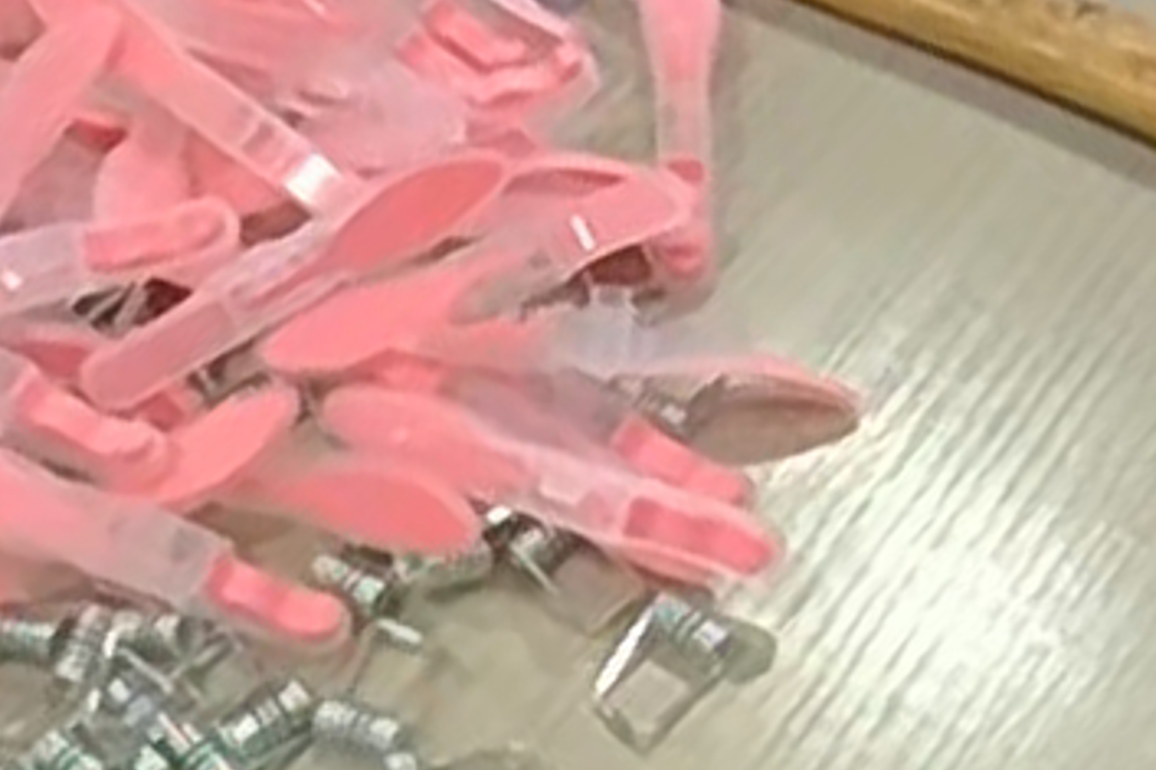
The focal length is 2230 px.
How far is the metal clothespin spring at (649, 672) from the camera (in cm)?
35.4
